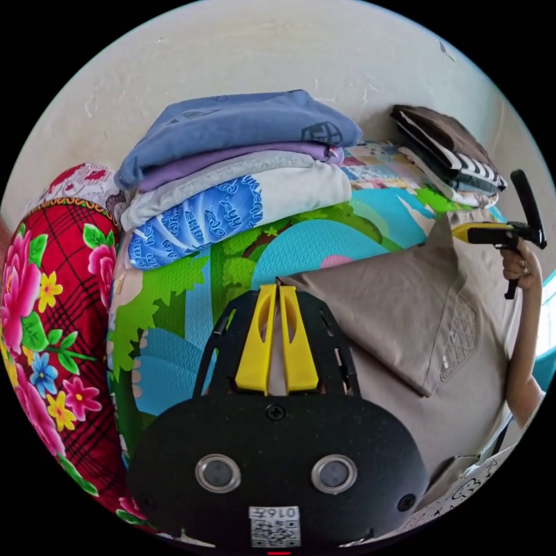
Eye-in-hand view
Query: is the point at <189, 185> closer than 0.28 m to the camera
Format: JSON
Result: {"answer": true}
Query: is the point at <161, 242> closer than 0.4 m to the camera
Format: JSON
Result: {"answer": true}
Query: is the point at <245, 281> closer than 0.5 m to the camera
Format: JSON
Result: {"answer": true}
